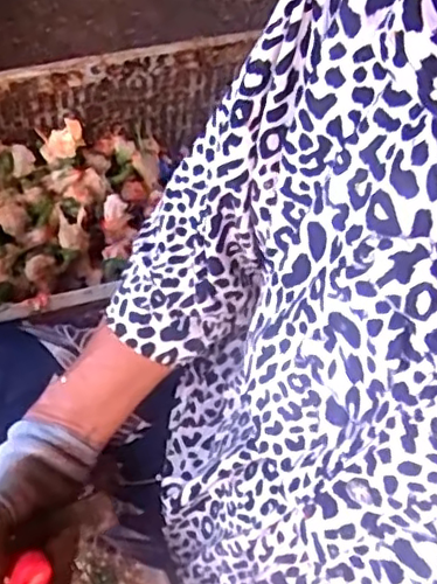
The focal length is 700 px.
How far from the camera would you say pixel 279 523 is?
42.2cm

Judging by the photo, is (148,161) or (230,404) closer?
(230,404)

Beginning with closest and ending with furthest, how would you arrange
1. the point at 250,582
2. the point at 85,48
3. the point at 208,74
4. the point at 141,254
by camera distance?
the point at 250,582 < the point at 141,254 < the point at 208,74 < the point at 85,48

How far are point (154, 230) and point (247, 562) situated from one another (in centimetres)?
22.1

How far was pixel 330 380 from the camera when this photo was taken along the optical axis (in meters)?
0.33

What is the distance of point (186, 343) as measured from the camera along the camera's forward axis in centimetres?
49.2

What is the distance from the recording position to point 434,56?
0.22m

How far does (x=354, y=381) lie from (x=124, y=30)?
1234mm

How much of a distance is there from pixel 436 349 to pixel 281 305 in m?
0.12

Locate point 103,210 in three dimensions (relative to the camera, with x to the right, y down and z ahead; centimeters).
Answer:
(-15.3, -10.9, 91.3)

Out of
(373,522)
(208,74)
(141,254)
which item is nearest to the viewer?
(373,522)

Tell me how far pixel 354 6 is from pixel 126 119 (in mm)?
751

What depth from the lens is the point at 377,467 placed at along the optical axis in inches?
11.33

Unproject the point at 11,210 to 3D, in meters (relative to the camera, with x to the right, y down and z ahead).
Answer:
(-0.269, -0.106, 0.882)

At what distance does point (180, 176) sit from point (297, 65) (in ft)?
0.53

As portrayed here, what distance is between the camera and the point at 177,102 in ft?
3.28

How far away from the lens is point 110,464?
0.54 m

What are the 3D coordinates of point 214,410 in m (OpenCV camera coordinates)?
(-0.004, 0.087, 0.528)

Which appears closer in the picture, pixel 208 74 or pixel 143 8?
pixel 208 74

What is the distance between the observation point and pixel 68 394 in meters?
0.48

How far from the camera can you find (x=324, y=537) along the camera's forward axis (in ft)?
1.07

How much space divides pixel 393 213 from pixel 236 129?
116mm

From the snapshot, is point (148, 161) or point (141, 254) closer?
point (141, 254)
